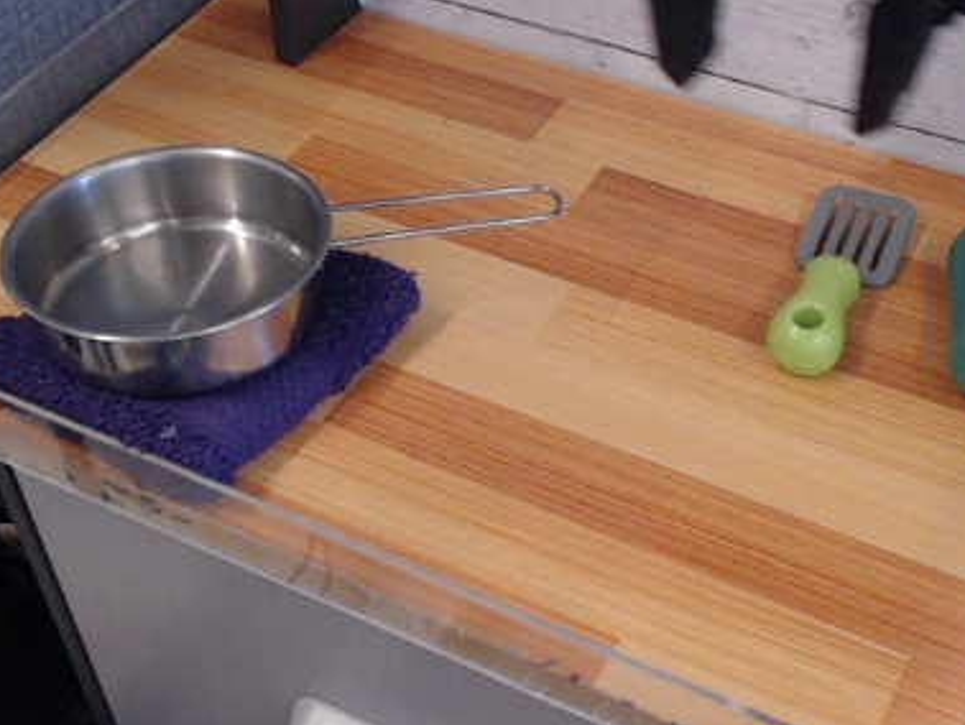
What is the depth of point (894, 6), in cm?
39.8
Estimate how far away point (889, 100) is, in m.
0.418
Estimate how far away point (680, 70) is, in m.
0.441
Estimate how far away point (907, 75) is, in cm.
41.1
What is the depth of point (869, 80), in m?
0.416
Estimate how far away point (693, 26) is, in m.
0.438
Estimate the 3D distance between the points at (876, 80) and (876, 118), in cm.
1.2
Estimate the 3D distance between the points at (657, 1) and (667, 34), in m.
0.010
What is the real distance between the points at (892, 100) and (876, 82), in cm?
0.7
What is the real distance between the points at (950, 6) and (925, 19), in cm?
1.0
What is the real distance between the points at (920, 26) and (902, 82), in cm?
1.9
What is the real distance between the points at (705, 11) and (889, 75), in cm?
6.1
